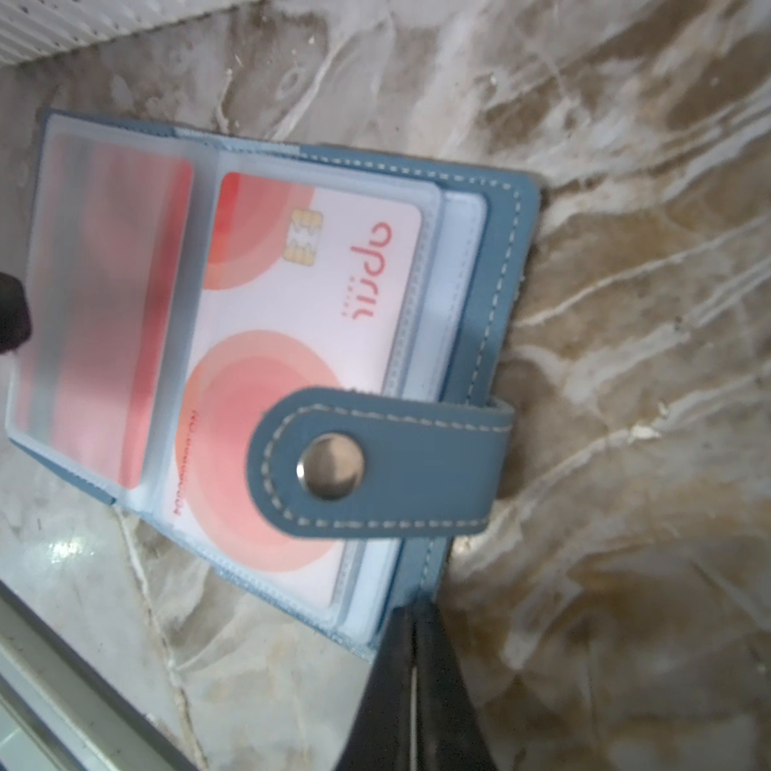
Question: Align with the white slotted basket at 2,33: left or right?
Answer: Left

Question: What is the remaining forward travel for the fingers to reach the white slotted basket?
Answer: 0.101 m

Question: How far apart are the fingertips and the card holder at 477,247?
Answer: 0.077 m

